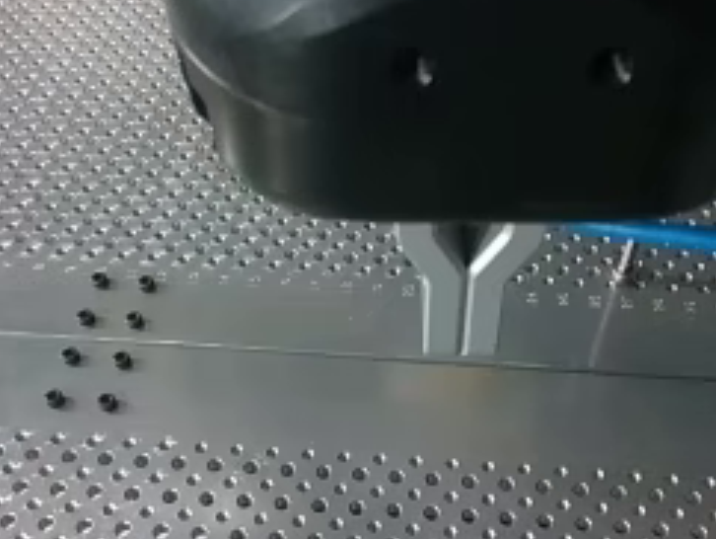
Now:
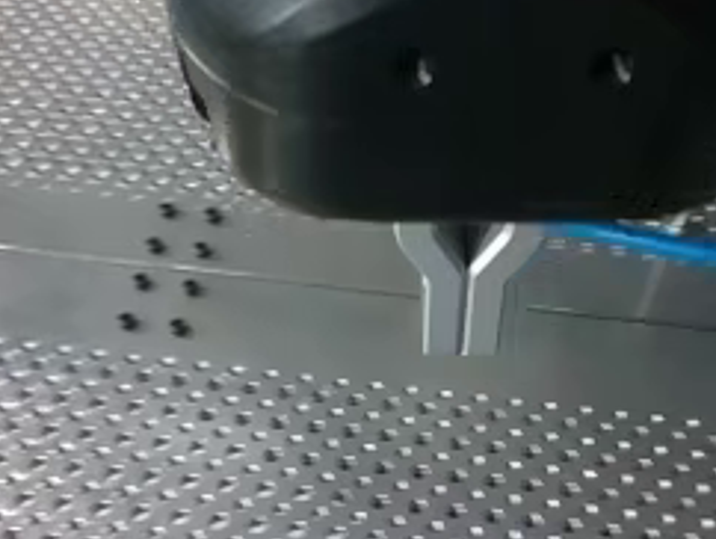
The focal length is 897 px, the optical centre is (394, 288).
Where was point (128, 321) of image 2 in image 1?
[55, 398]
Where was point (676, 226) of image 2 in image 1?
[618, 272]
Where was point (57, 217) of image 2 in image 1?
out of view
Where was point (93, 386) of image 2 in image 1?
[17, 469]
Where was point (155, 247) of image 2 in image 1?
[86, 319]
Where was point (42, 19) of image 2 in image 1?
out of view
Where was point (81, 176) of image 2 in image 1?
[13, 250]
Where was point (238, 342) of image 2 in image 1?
[171, 415]
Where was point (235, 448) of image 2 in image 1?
[163, 528]
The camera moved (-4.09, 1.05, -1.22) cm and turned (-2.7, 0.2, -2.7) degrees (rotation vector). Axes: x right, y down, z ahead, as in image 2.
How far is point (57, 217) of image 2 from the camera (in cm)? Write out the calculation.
In image 1: out of view, so can't triangulate
Estimated depth ≈ 58.1 cm
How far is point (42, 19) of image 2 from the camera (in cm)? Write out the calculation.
In image 1: out of view, so can't triangulate
Estimated depth ≈ 70.6 cm
